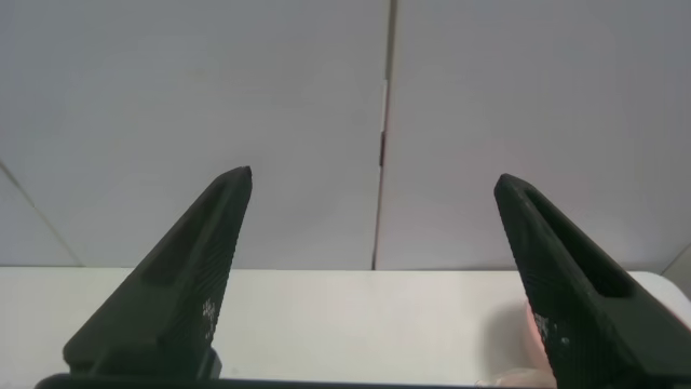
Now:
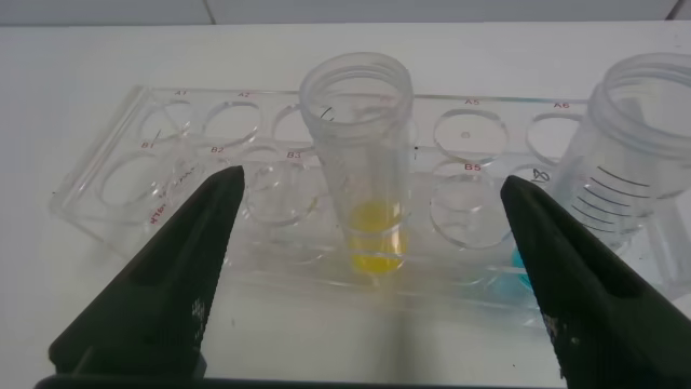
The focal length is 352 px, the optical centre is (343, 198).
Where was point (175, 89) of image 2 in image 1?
[28, 334]
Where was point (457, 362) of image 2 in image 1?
out of view
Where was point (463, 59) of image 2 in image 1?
[248, 300]
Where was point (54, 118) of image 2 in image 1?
out of view
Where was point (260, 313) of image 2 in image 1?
out of view
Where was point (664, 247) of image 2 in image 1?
out of view
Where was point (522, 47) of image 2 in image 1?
[287, 287]
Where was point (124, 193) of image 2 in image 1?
out of view
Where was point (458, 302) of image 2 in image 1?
out of view
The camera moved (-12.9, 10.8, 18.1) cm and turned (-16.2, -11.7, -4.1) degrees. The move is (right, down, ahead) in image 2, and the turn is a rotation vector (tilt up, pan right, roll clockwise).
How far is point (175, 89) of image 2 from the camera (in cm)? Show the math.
Match in image 1: (28, 334)
Lens distortion: small
Without the rotation = (28, 334) rotated by (16.2, 11.7, 4.1) degrees = (147, 202)
Disparity in y = 202 − 89 = 113 px
Pixels from centre = 202 − 198 = 4 px
Depth = (focal length × move down − pixels from centre × move ahead) / disparity = (352 × 10.8 − 4 × 18.1) / 113 = (3801.6 − 72.4) / 113 = 3729.2 / 113 = 33.0 cm
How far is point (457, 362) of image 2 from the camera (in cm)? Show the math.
Match in image 1: out of view, so can't triangulate
Depth ≈ 17.2 cm
